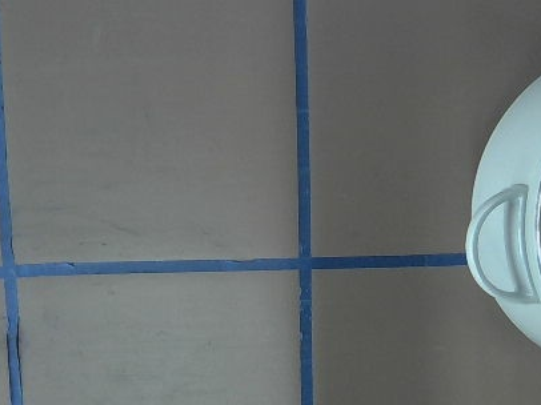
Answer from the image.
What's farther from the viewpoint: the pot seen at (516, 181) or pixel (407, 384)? pixel (407, 384)
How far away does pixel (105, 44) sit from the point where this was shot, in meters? 0.487
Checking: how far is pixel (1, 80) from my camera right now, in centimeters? 49.0
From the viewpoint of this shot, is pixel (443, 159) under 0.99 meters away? yes
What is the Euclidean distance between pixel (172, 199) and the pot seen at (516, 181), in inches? 10.1
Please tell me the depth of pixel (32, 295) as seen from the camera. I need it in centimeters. 49.8
